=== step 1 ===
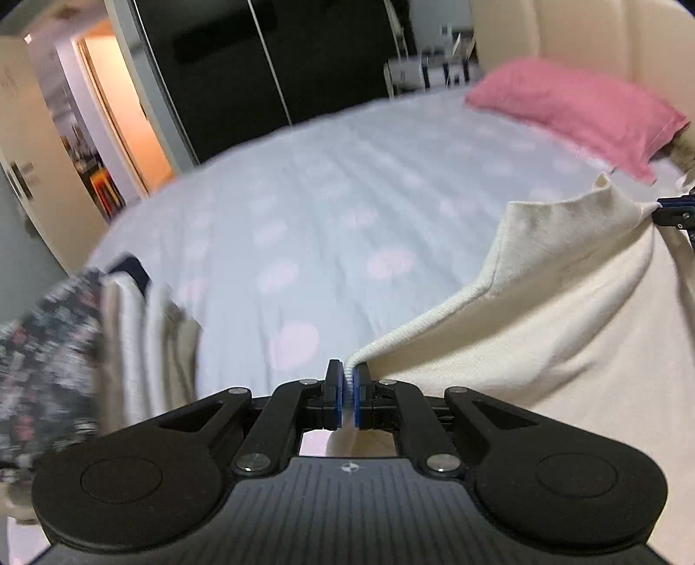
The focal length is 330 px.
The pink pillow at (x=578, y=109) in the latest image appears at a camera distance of 578 mm.
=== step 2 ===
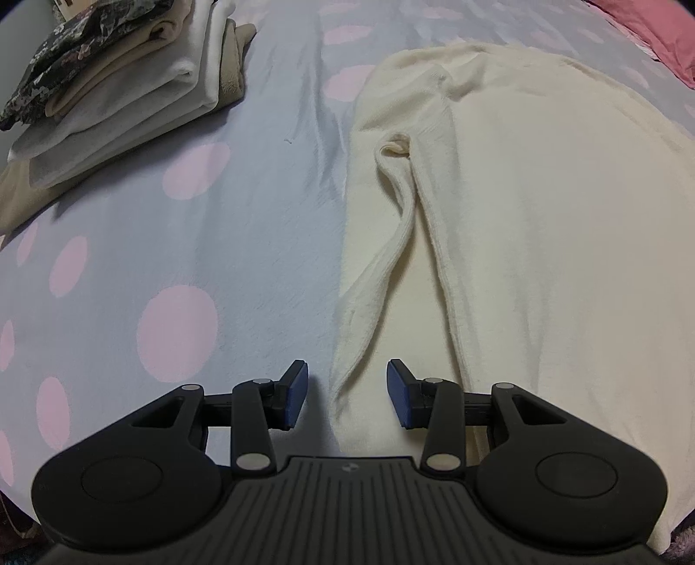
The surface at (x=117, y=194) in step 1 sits 2864 mm from the camera.
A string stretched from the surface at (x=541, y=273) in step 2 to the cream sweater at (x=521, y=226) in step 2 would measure 35 mm.
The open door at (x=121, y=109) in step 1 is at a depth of 2427 mm.
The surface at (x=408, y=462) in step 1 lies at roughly 61 mm from the camera.
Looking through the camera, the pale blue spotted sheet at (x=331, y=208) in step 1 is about 625 mm away.
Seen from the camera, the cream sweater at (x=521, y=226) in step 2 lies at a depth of 192 mm.
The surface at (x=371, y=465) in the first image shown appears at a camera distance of 61 mm.
